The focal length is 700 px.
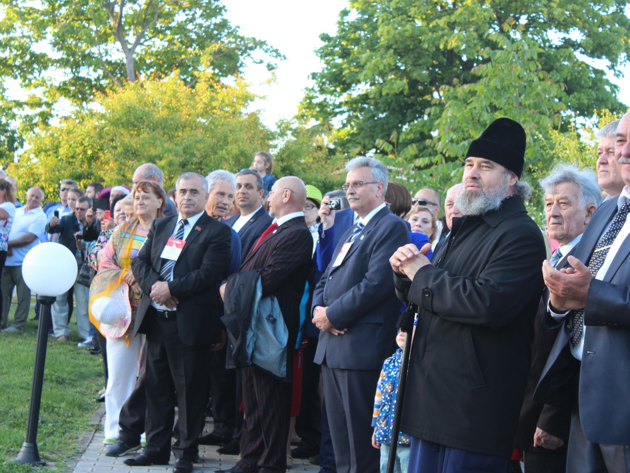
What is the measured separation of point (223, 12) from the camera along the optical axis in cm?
3179

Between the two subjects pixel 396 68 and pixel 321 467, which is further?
pixel 396 68

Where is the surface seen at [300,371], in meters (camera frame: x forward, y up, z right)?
(5.98, -1.16, -0.12)

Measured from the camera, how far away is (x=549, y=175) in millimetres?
4346

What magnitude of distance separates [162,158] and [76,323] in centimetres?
803

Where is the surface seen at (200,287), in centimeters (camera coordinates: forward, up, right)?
(549, -40, -90)

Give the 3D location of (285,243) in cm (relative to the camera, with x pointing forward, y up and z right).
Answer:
(553, -6, -23)

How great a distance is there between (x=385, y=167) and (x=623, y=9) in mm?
24360

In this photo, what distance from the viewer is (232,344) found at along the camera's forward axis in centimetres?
541

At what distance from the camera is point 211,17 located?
3141 cm

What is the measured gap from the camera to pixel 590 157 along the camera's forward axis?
8.98 m

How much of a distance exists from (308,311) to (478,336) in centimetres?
274

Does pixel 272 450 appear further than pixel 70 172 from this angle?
No

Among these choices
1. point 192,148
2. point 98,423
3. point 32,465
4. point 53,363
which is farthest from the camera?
point 192,148

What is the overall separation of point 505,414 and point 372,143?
22.5 meters

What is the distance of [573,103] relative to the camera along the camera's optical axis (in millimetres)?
21337

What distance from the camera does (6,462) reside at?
5148 millimetres

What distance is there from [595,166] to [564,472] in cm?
602

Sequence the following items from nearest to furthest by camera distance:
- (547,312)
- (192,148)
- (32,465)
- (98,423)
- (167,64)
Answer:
(547,312), (32,465), (98,423), (192,148), (167,64)

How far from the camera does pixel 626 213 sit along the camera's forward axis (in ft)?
9.69

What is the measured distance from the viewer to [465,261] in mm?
3360

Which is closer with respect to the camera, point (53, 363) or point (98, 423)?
point (98, 423)

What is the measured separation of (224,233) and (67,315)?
247 inches
